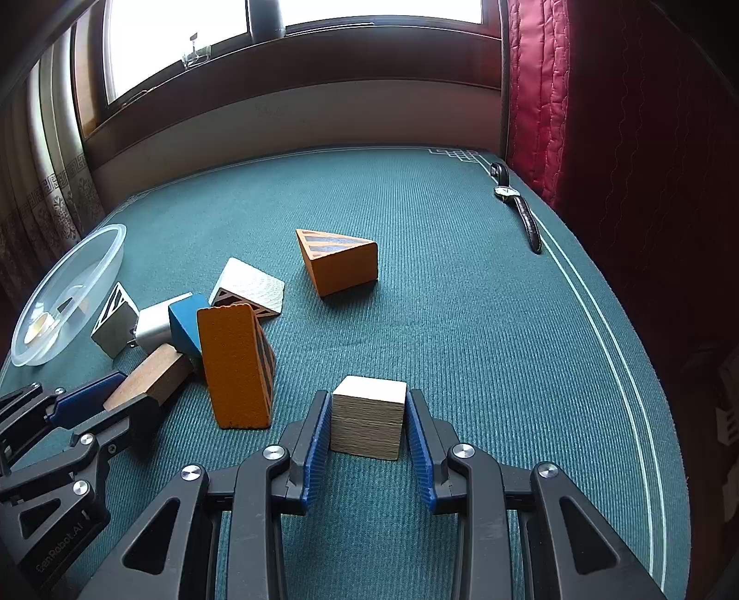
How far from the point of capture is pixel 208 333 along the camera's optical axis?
0.12 meters

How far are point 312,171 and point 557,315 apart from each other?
1.061 ft

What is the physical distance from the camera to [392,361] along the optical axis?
0.466 ft

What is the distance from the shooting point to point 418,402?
0.353 ft

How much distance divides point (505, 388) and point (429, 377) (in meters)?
0.04

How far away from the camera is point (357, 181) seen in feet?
0.96

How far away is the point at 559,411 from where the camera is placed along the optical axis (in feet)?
0.38

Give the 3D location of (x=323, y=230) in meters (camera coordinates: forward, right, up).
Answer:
(0.226, -0.040, 0.079)

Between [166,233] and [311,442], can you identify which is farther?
[166,233]

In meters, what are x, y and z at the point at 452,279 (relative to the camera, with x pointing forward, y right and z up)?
(0.180, 0.054, 0.029)

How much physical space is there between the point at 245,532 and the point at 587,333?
7.87 inches

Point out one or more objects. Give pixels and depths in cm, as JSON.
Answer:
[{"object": "pale cube", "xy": [367, 417], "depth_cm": 10.9}]

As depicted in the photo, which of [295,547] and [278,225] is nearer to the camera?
[295,547]

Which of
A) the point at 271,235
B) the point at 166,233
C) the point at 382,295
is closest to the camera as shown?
the point at 382,295

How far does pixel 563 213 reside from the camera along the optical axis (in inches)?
9.88

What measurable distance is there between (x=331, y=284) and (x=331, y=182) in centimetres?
18.7

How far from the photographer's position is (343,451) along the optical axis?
0.11 m

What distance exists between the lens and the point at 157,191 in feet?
1.28
